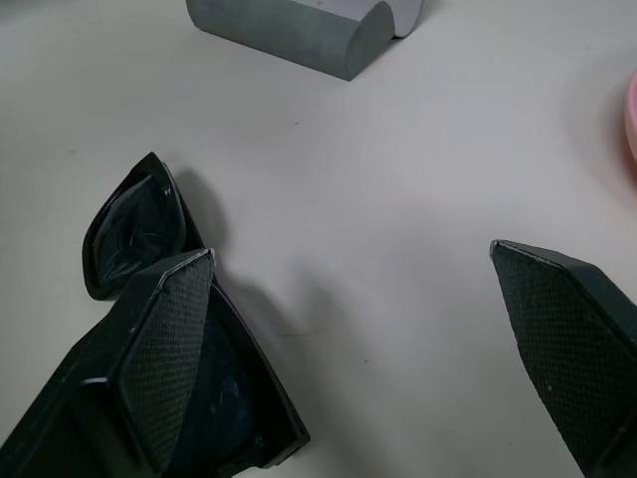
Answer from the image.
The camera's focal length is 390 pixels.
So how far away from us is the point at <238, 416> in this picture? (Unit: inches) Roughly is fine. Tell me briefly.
Around 4 inches.
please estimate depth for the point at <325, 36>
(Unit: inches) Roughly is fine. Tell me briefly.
It's 9 inches away.
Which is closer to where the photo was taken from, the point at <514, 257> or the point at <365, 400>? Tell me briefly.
The point at <514, 257> is in front.
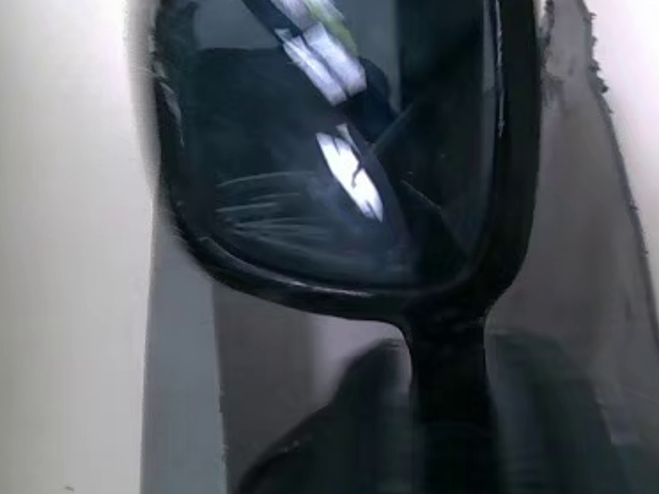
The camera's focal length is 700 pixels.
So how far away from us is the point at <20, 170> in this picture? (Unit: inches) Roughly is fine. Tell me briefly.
Around 7 inches.
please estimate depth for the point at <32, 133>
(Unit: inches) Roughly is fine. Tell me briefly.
It's 7 inches away.
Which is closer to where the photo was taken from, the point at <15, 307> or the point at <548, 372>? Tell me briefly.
The point at <548, 372> is in front.
